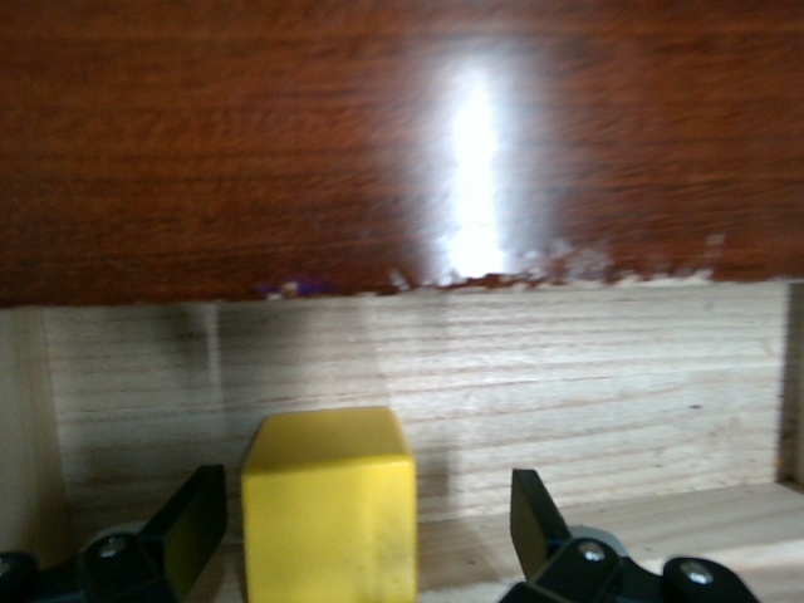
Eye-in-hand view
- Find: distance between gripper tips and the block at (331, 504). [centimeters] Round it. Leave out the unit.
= 3
